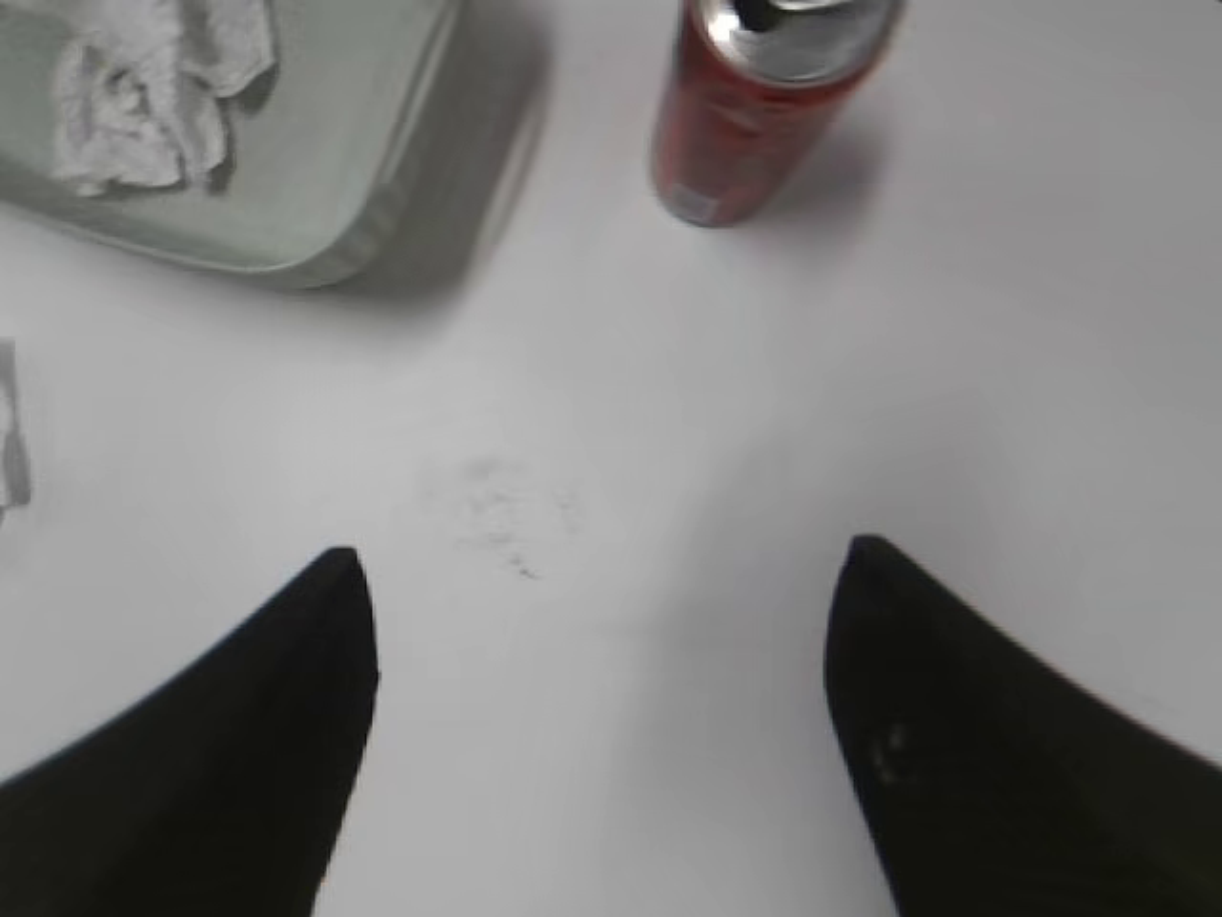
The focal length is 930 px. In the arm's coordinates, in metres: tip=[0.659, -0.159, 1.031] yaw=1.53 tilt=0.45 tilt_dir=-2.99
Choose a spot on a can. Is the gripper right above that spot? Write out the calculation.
Can: pixel (766, 71)
Going straight down, the gripper lands at: (652, 500)
Offset right in the picture ≈ 0.031 m
Offset up in the picture ≈ 0.107 m
Picture right, in the arm's axes = (cos(yaw), sin(yaw)) = (cos(1.53), sin(1.53)) = (0.041, 0.999)
Picture up, in the arm's axes = (-sin(yaw), cos(yaw)) = (-0.999, 0.041)
Move = offset right × picture right + offset up × picture up = 0.031 × (0.041, 0.999) + 0.107 × (-0.999, 0.041) = (-0.106, 0.035) m
Goal = tip + move = (0.659, -0.159) + (-0.106, 0.035) = (0.553, -0.124) m
Distance to move = √((-0.106)² + 0.035²) = 0.112 m
Lined up (within 0.02 m)? 0.112 ≥ 0.02, so no
